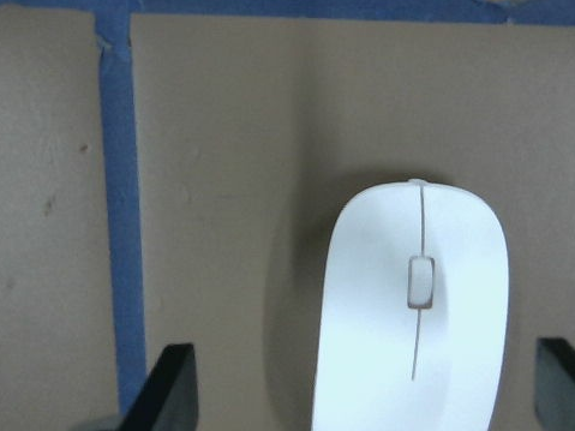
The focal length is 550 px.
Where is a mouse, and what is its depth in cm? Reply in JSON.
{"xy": [418, 279], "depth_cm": 16.2}
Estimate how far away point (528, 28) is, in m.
0.17
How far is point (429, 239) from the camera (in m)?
0.16
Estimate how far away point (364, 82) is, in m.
0.17
